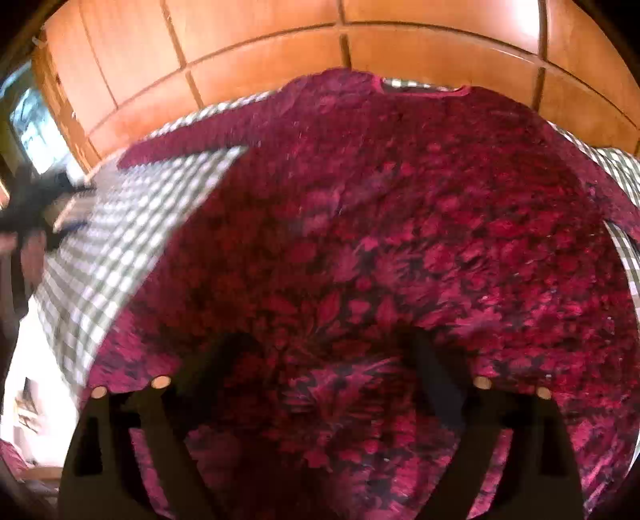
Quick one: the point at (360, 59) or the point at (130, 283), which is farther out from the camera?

the point at (360, 59)

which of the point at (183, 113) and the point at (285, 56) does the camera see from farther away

the point at (183, 113)

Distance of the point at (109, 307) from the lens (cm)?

21.9 cm

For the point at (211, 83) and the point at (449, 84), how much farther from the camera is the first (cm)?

10.2 cm

